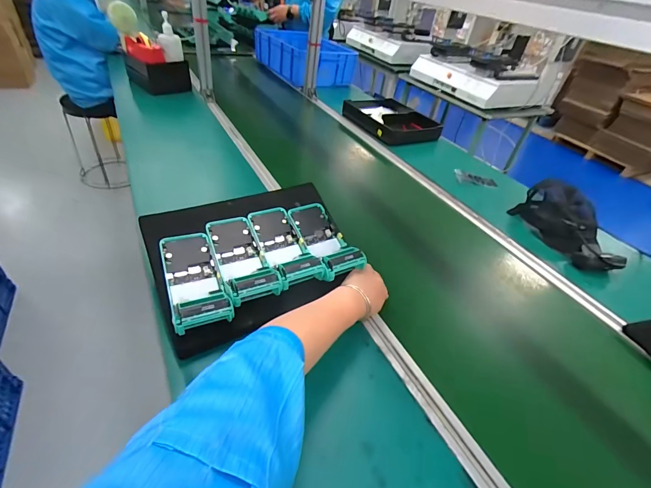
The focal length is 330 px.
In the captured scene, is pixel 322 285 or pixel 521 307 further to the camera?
pixel 521 307

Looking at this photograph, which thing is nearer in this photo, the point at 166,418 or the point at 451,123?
the point at 166,418

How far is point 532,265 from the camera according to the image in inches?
28.23

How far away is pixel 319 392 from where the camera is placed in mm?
457

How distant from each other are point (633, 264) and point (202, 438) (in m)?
0.98

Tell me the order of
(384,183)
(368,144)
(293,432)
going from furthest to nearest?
(368,144), (384,183), (293,432)

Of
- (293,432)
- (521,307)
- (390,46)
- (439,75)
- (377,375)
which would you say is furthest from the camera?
(390,46)

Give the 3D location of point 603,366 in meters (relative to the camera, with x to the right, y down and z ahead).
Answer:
(0.469, 0.208, 0.555)

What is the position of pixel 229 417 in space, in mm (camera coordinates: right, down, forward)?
(-68, 123, 234)

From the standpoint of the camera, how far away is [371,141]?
1123 millimetres

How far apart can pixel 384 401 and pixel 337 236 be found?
0.29 m

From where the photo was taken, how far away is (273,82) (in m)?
1.53

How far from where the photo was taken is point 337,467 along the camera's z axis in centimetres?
39.4

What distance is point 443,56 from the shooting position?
187.3cm

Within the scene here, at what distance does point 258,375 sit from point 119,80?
5.243 feet

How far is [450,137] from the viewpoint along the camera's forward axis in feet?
8.02

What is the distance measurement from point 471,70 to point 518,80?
0.768 feet

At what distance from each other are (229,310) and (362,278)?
214mm

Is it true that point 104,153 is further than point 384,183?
Yes

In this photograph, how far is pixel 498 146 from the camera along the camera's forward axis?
2146 mm

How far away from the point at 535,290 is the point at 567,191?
0.36 m

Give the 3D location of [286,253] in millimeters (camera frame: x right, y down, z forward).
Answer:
(-68, 17, 572)

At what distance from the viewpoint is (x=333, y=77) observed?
1.56 m
